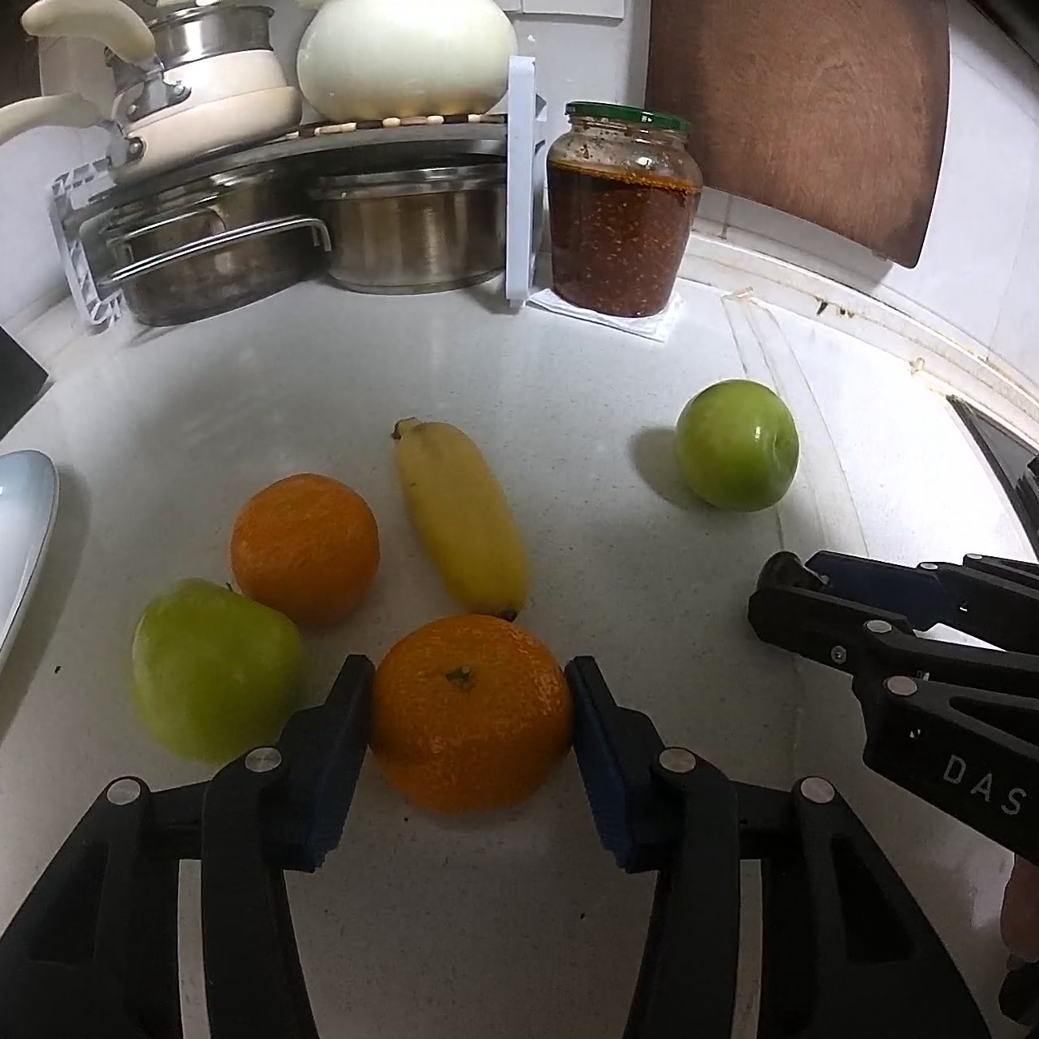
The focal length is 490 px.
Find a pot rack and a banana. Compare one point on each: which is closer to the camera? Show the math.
Pot rack: pixel (520, 187), depth: about 21.5 cm
Banana: pixel (461, 519), depth: about 14.4 cm
Compare the depths: 14.4 < 21.5
Closer: banana
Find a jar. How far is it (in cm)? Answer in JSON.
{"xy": [623, 220], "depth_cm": 23.6}
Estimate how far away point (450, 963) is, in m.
0.084
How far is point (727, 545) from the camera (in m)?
0.167
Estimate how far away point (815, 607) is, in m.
0.111
